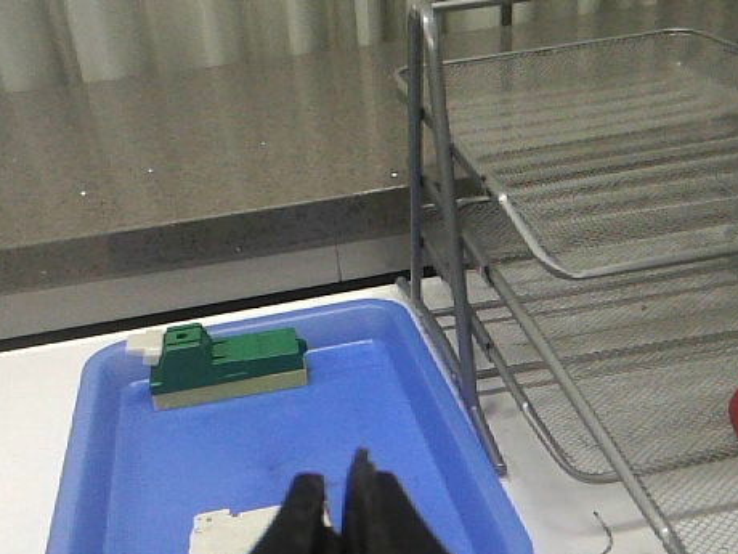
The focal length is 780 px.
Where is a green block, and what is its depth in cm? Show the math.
Pixel: (202, 368)
Endpoints: (153, 366), (304, 366)
Size in the image = 304 - 153 = 151 px
True size ≈ 11.0 cm
Distance from the camera = focal length · true size / size in the image = 780 · 11.0 / 151 = 56.8 cm
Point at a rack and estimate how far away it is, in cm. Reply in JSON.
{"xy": [637, 217], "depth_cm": 43.7}
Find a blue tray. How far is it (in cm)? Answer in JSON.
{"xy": [145, 469], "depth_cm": 53.4}
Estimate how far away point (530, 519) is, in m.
0.464
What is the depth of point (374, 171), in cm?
72.8
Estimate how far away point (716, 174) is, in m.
0.478
